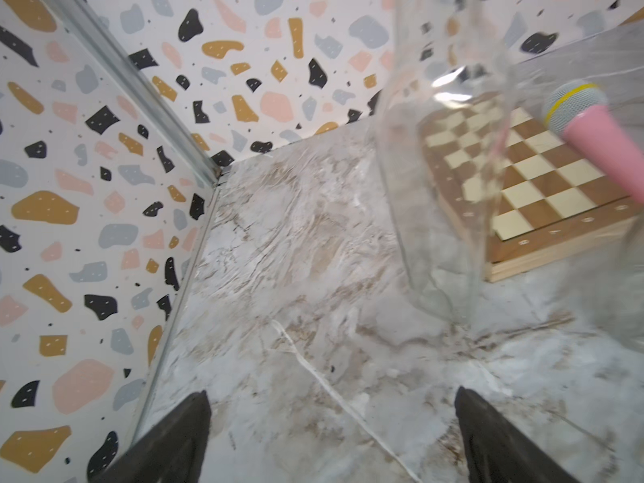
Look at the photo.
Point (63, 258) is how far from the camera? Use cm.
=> I'd estimate 35.4 centimeters.
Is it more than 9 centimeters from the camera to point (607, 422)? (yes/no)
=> Yes
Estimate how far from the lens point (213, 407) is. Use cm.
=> About 28.5 centimeters from the camera.
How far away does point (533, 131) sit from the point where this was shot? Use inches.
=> The camera is 11.3 inches from point (533, 131).
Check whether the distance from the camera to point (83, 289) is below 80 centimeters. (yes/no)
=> Yes
